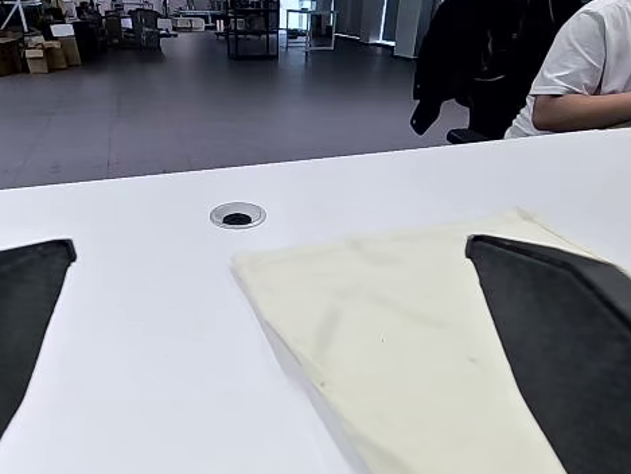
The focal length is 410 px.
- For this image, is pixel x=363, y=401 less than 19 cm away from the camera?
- No.
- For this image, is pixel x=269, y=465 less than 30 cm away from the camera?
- Yes.
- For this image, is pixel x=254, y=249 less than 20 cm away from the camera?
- No.
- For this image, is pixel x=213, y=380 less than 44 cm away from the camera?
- Yes.
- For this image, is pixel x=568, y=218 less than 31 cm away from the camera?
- No.
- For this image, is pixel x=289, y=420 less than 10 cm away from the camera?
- No.
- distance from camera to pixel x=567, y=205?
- Around 53.1 cm.
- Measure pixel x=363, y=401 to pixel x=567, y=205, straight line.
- Around 42.8 cm.
